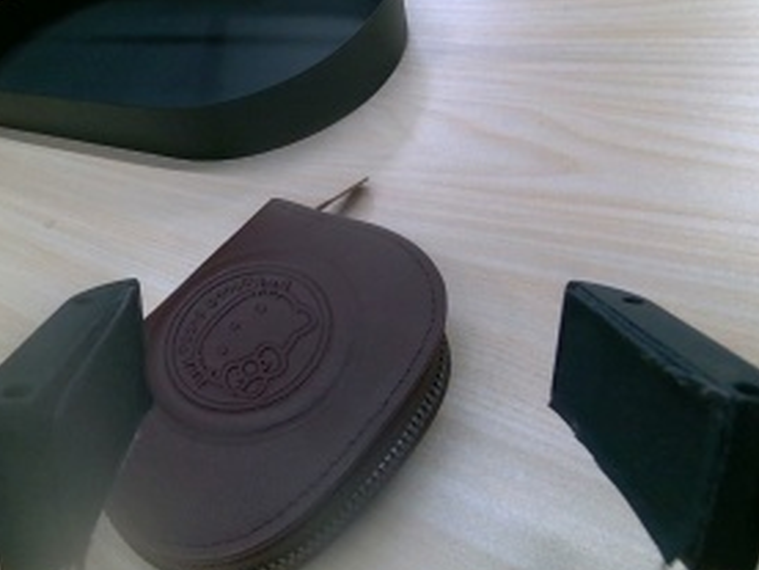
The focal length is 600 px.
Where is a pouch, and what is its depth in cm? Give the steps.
Location: (295, 389)
Endpoints: (127, 543), (419, 251)
Size in pixels = √((419 - 127)² + (543 - 251)²) = 413 px
Physical size ≈ 10.5 cm
Distance = focal length × physical size / size in pixels = 600 × 10.5 / 413 = 15.3 cm
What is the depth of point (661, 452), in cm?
7.4
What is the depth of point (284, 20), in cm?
32.2
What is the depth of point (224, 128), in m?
0.25
